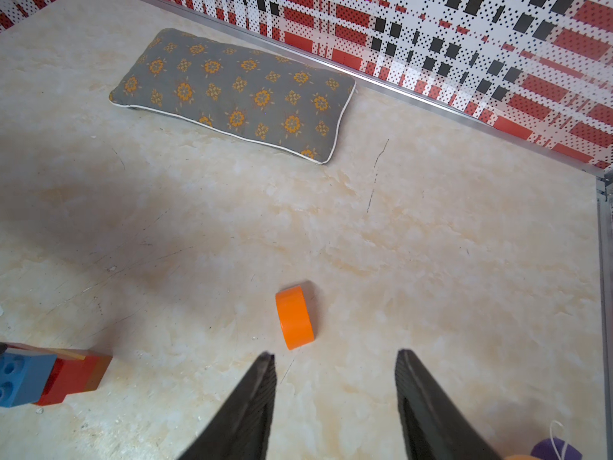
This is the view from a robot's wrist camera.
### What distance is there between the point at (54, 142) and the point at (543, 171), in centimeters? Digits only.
80

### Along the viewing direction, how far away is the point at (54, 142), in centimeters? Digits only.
44

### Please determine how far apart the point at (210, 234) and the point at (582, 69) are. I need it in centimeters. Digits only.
61

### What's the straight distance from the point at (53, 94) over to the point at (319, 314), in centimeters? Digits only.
57

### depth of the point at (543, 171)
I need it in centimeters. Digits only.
40

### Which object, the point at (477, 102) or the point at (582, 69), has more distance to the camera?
point at (477, 102)

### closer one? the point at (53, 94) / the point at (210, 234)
point at (210, 234)

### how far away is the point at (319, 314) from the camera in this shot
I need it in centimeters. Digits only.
33

